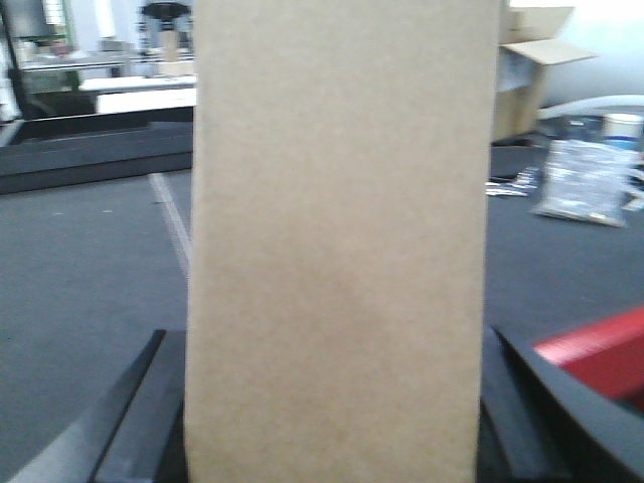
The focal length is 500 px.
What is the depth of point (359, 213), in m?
0.080
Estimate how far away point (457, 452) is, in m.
0.082
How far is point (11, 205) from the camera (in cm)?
100.4
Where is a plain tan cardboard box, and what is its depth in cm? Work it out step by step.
Position in the image: (343, 242)
Edge pixels: (192, 238), (484, 244)
Apparent size = sqrt((484 - 192)^2 + (244 - 238)^2) = 292 px
Actual size ≈ 4.8 cm
Distance = focal length * actual size / apparent size = 500 * 4.8 / 292 = 8.2 cm
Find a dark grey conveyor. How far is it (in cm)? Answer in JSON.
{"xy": [90, 271], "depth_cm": 70.0}
